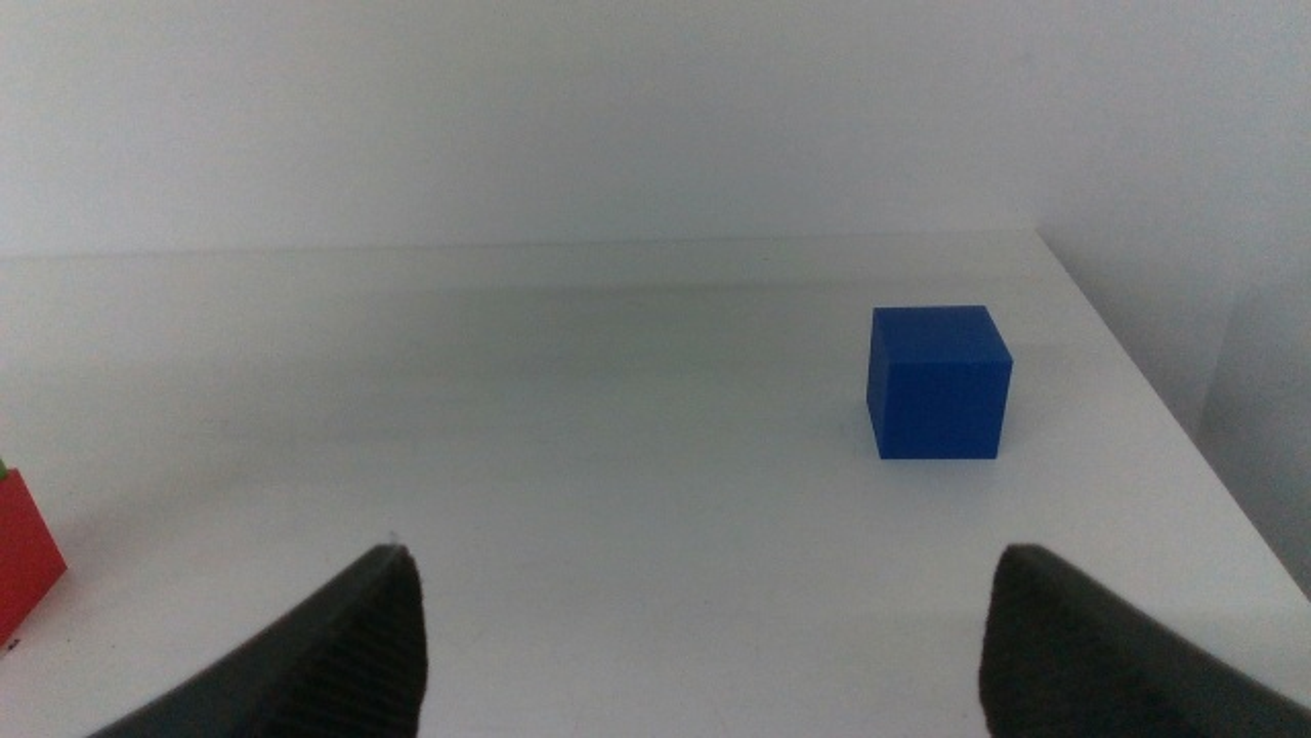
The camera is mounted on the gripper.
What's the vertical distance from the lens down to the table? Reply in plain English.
The lens's height over the table is 25.9 cm.
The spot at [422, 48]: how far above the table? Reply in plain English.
The spot at [422, 48] is 13.0 cm above the table.
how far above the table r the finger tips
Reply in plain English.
The fingertips are 17.0 cm off the table.
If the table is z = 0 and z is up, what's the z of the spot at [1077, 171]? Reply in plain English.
Relative to the table, the height of the spot at [1077, 171] is 4.3 cm.
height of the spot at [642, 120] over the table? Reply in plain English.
Measured up from the table, the spot at [642, 120] is at 8.2 cm.
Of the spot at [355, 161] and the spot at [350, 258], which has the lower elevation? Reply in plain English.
Of the spot at [355, 161] and the spot at [350, 258], the spot at [350, 258] is lower.
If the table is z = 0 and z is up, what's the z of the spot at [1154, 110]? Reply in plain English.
The spot at [1154, 110] is 8.2 cm above the table.
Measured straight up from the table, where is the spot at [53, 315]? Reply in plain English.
Measured up from the table, the spot at [53, 315] is at 0.0 cm.
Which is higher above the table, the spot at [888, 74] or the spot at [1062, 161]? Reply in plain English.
The one that's higher is the spot at [888, 74].
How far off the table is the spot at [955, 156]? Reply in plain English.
Relative to the table, the height of the spot at [955, 156] is 5.4 cm.
